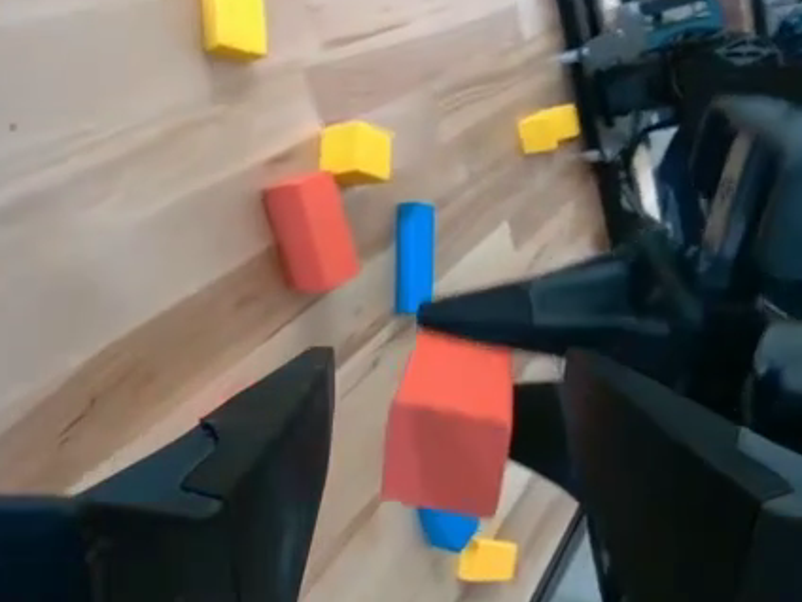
Q: What is the Euclidean distance from the gripper fingertips to the small yellow block at [356, 144] (cm)? Roughly is fine.
A: 27 cm
Q: After a 14 cm push forward along its pointing axis, is the end effector still shy of the blue block at [415, 212]?
A: yes
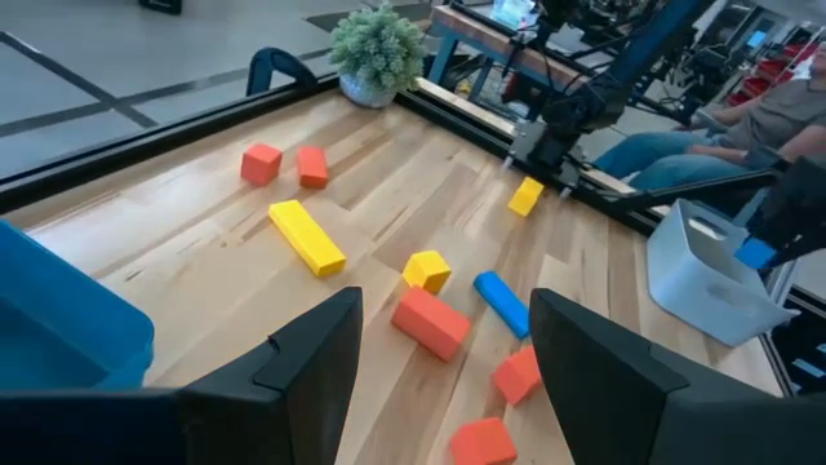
Q: What is the Euclidean distance from the gripper fingertips to the small yellow block at [426, 273] (cm)? Roughly is fine.
A: 28 cm
Q: After a 38 cm push forward along its pointing axis, is the end effector still shy of the red-orange block at [426, 317]?
A: no
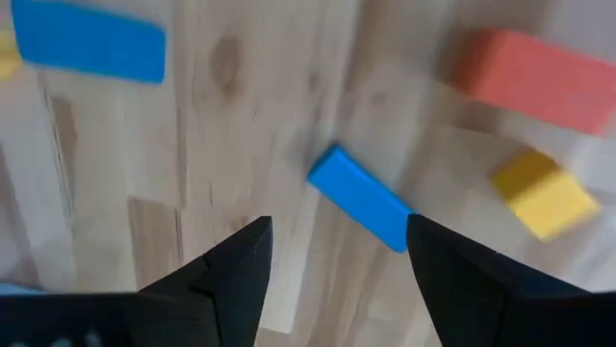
Q: What is the Euclidean distance from the gripper fingertips to the long yellow block at [549, 200] (cm)? Roughly is fine.
A: 11 cm
Q: After a 4 cm push forward along its pointing axis, is the end effector still shy of the yellow round block at [10, 61]?
A: yes
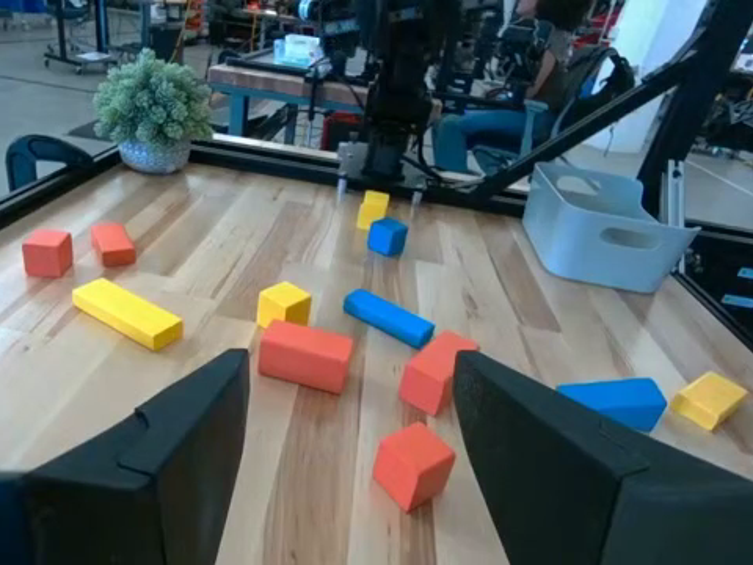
Q: What is the Euclidean distance from the gripper fingertips to the red-orange block at [413, 463] (cm)? Roughly is fine.
A: 18 cm
Q: After a 10 cm push forward along its pointing axis, is the end effector still shy of the blue block at [364, 306]?
A: yes
